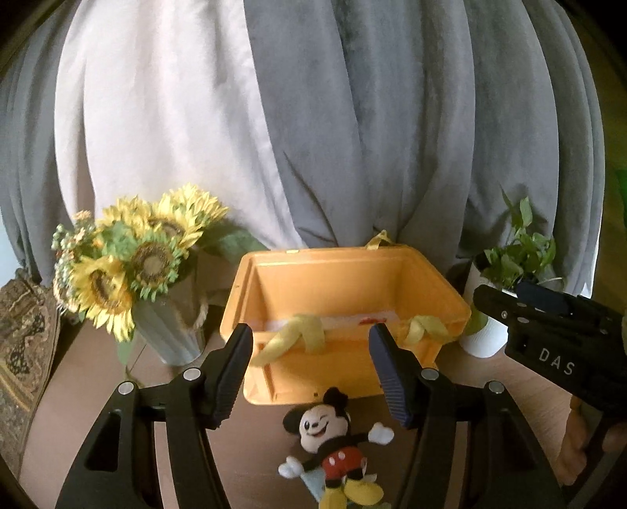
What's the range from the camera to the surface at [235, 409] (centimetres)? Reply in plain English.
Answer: The surface at [235, 409] is at a depth of 28cm.
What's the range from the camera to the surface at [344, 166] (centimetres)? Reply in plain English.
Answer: The surface at [344, 166] is at a depth of 32cm.
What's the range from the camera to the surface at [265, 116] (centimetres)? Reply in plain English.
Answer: The surface at [265, 116] is at a depth of 35cm.
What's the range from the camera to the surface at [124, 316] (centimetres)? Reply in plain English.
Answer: The surface at [124, 316] is at a depth of 19cm.
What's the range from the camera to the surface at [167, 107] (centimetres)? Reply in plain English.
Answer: The surface at [167, 107] is at a depth of 27cm.
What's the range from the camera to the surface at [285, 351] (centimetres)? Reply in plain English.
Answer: The surface at [285, 351] is at a depth of 23cm.
